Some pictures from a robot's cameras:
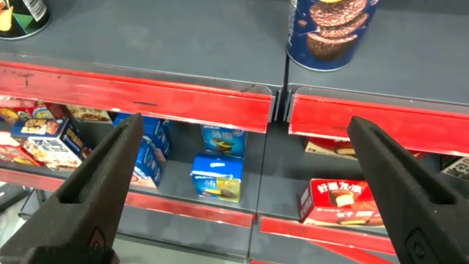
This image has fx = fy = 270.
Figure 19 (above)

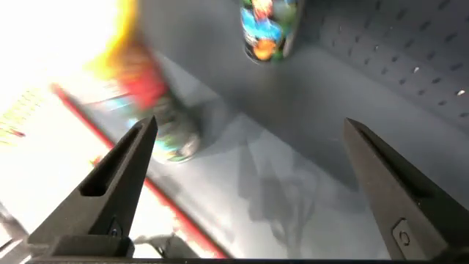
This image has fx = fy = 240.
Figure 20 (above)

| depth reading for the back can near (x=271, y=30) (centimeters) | 30.0 |
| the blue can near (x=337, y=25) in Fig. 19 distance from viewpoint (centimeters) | 21.6 |
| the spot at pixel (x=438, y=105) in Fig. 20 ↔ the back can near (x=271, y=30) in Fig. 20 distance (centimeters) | 23.6 |
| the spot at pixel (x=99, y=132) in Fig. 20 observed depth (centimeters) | 34.8 |
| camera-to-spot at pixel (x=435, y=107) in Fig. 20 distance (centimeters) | 30.8 |
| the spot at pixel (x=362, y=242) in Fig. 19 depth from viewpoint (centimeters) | 57.7 |
